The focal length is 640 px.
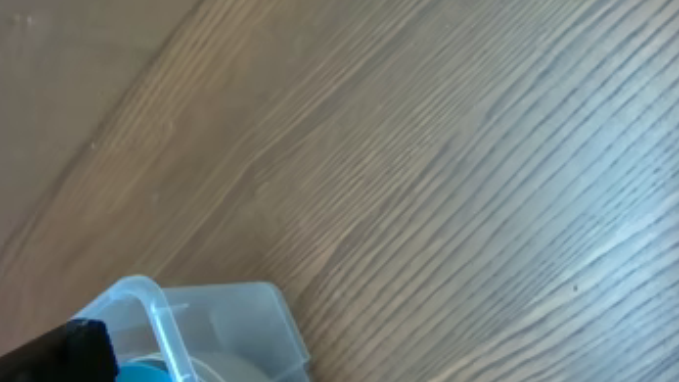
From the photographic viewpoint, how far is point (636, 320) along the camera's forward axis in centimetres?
37.7

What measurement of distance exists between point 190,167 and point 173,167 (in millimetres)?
22

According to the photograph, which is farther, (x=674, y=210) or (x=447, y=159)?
(x=447, y=159)

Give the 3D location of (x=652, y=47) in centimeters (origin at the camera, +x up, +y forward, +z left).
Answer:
(8.7, 36.5, -19.2)

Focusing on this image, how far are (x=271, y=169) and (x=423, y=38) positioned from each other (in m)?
0.168

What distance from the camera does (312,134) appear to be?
0.506 metres

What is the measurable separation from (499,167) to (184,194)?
293 millimetres

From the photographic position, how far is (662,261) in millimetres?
368

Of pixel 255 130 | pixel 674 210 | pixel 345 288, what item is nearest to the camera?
pixel 674 210

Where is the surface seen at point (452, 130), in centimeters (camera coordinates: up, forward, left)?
(4.3, 44.1, -8.0)

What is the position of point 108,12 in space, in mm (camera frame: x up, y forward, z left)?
(147, 528, 188)

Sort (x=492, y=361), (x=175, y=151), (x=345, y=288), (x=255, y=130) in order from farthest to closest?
(x=175, y=151), (x=255, y=130), (x=345, y=288), (x=492, y=361)

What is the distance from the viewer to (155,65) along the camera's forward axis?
603 mm

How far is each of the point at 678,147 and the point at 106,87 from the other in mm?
486

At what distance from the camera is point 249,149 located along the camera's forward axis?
1.778ft

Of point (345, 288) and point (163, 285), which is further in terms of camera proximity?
point (163, 285)

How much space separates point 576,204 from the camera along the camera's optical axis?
0.395 meters

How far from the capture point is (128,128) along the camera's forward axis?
0.624 meters

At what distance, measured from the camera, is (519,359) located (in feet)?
1.375

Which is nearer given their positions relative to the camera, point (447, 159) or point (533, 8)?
point (533, 8)

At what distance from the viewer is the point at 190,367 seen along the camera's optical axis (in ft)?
1.338

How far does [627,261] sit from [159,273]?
0.404 m

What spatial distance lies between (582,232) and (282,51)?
276mm
